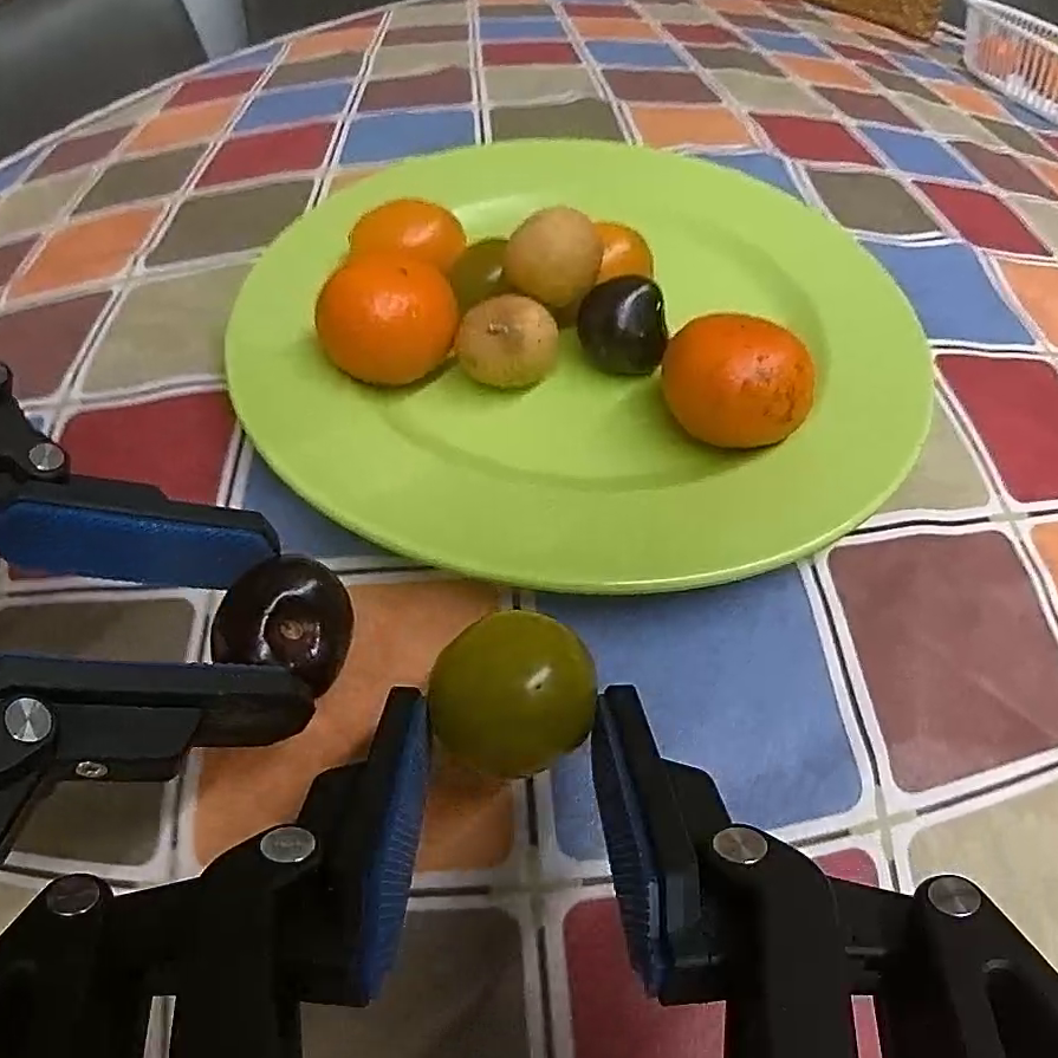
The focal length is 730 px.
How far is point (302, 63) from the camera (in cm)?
44.5
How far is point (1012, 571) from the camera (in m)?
0.17
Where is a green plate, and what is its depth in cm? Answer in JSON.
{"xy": [569, 482], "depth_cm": 18.4}
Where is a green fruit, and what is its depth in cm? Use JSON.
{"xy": [515, 686], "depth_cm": 11.0}
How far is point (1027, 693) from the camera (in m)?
0.15
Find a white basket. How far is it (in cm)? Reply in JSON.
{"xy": [1021, 56], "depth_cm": 46.4}
